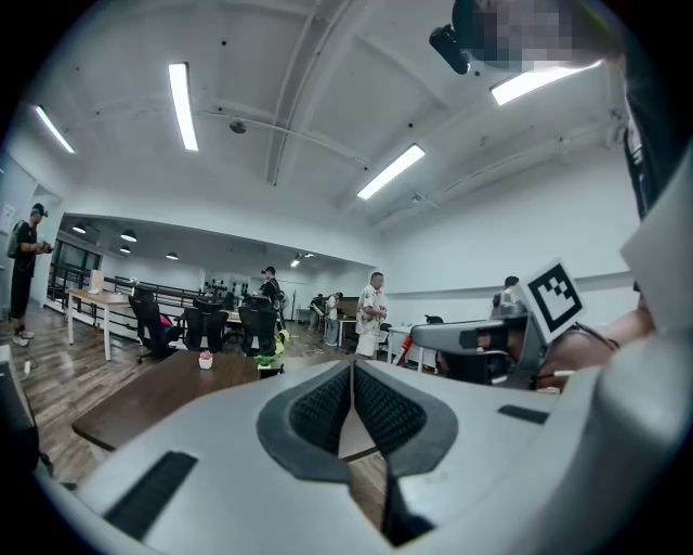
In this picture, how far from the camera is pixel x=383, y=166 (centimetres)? Approximately 228.0 centimetres.
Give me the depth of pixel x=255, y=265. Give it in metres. Its depth is about 4.743 metres.
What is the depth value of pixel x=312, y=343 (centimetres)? 428.8 centimetres from the camera.
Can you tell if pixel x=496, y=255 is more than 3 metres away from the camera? No.
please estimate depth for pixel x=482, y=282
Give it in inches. Around 80.5 inches.
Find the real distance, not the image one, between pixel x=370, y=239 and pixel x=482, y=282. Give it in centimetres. Close to 265.2 centimetres.
